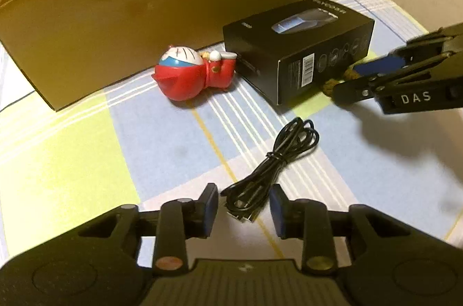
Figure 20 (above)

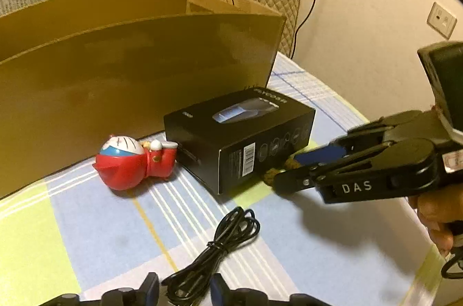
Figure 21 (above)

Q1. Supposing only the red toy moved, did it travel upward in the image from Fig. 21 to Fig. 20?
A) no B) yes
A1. B

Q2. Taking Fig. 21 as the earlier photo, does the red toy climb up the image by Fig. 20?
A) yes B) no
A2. A

